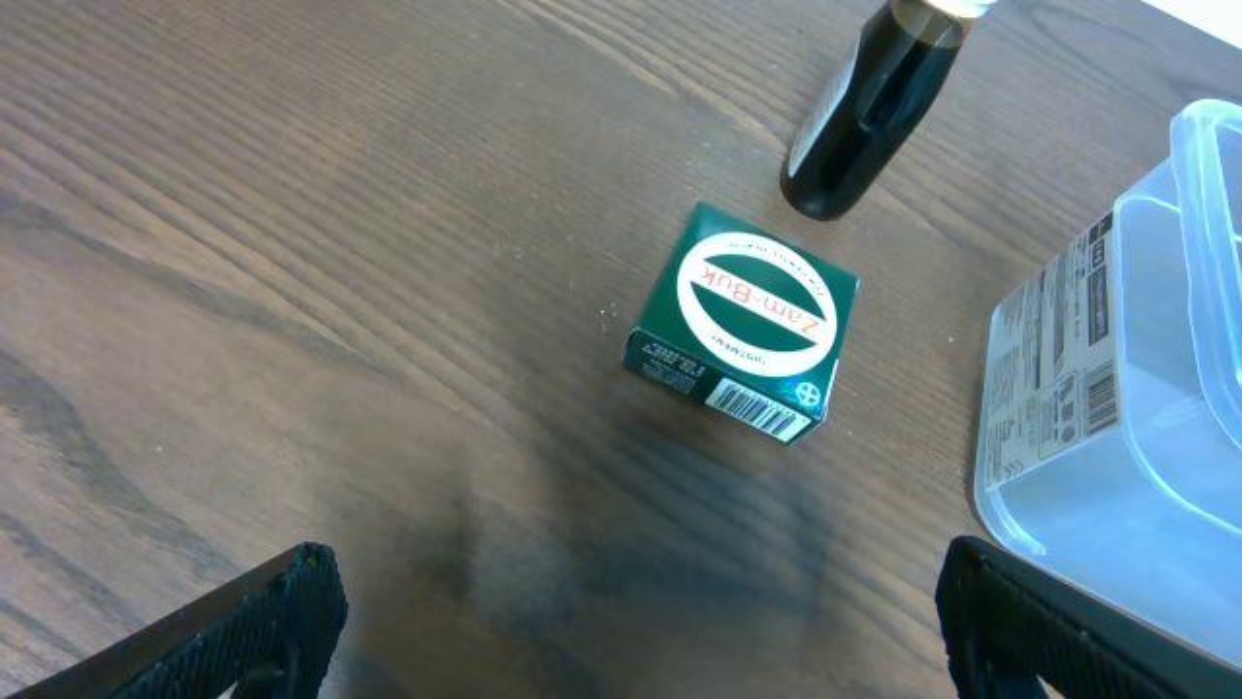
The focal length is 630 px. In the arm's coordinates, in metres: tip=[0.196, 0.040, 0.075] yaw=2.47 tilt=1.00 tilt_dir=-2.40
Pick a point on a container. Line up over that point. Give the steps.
Container: at (1111, 433)
Going straight down, the gripper lands at: (543, 636)
Offset right in the image ≈ 0.126 m
Offset up in the image ≈ 0.042 m
Image right, in the arm's axes = (cos(yaw), sin(yaw)) = (cos(2.47), sin(2.47)) = (-0.783, 0.622)
Image up, in the arm's axes = (-sin(yaw), cos(yaw)) = (-0.622, -0.783)
Move = offset right × image right + offset up × image up = 0.126 × (-0.783, 0.622) + 0.042 × (-0.622, -0.783) = (-0.125, 0.045) m
Goal = tip + move = (0.196, 0.040) + (-0.125, 0.045) = (0.071, 0.085) m
Length of the move = √((-0.125)² + 0.045²) = 0.133 m
Lined up to begin with (within 0.02 m)? 0.133 ≥ 0.02, so no
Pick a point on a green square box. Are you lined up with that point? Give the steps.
Green square box: at (740, 332)
Going straight down, the gripper lands at: (543, 636)
Offset right in the image ≈ 0.053 m
Offset up in the image ≈ 0.088 m
Image right, in the arm's axes = (cos(yaw), sin(yaw)) = (cos(2.47), sin(2.47)) = (-0.783, 0.622)
Image up, in the arm's axes = (-sin(yaw), cos(yaw)) = (-0.622, -0.783)
Move = offset right × image right + offset up × image up = 0.053 × (-0.783, 0.622) + 0.088 × (-0.622, -0.783) = (-0.096, -0.036) m
Goal = tip + move = (0.196, 0.040) + (-0.096, -0.036) = (0.100, 0.004) m
Length of the move = √((-0.096)² + (-0.036)²) = 0.103 m
Lined up (within 0.02 m)? 0.103 ≥ 0.02, so no
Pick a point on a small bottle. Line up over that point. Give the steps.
Small bottle: at (878, 98)
Going straight down, the gripper lands at: (543, 636)
Offset right in the image ≈ 0.095 m
Offset up in the image ≈ 0.168 m
Image right, in the arm's axes = (cos(yaw), sin(yaw)) = (cos(2.47), sin(2.47)) = (-0.783, 0.622)
Image up, in the arm's axes = (-sin(yaw), cos(yaw)) = (-0.622, -0.783)
Move = offset right × image right + offset up × image up = 0.095 × (-0.783, 0.622) + 0.168 × (-0.622, -0.783) = (-0.179, -0.072) m
Goal = tip + move = (0.196, 0.040) + (-0.179, -0.072) = (0.017, -0.032) m
Length of the move = √((-0.179)² + (-0.072)²) = 0.193 m
Lined up to begin with (within 0.02 m)? 0.193 ≥ 0.02, so no
